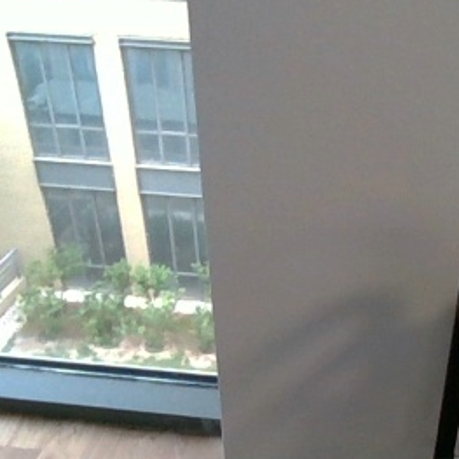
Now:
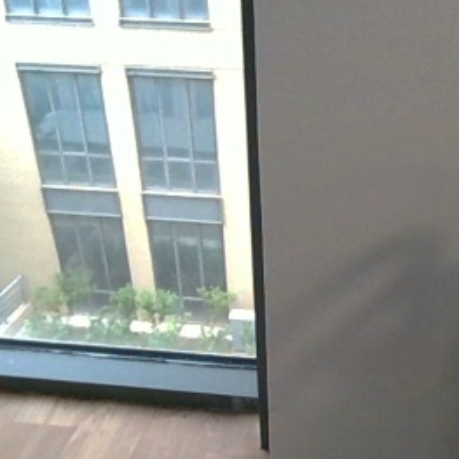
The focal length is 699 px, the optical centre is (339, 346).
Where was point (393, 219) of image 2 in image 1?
[348, 280]
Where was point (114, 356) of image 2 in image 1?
[81, 373]
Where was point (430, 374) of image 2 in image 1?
[390, 435]
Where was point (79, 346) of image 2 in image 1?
[46, 361]
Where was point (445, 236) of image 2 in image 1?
[404, 299]
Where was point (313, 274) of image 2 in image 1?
[264, 334]
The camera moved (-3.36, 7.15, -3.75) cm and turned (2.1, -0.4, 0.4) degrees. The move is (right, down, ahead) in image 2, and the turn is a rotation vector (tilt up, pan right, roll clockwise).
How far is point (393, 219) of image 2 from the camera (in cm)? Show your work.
In image 1: (348, 280)
Lens distortion: small
Corrected for the turn = (348, 280) rotated by (-2.1, 0.4, -0.4) degrees = (352, 306)
Parallax in y = 306 - 219 = 87 px
Pixels from centre = 306 - 346 = -40 px
Depth = (focal length × move down - pixels from centre × move ahead) / parallax = (699 × 7.15 - (-40) × (-3.75)) / 87 = (4997.85 - 150) / 87 = 4847.85 / 87 = 55.7 cm
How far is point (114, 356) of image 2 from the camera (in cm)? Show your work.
In image 1: (81, 373)
Lens distortion: small
Corrected for the turn = (81, 373) rotated by (-2.1, 0.4, -0.4) degrees = (86, 400)
Parallax in y = 400 - 356 = 44 px
Pixels from centre = 400 - 346 = 54 px
Depth = (focal length × move down - pixels from centre × move ahead) / parallax = (699 × 7.15 - 54 × (-3.75)) / 44 = (4997.85 - (-202.5)) / 44 = 5200.35 / 44 = 118.2 cm
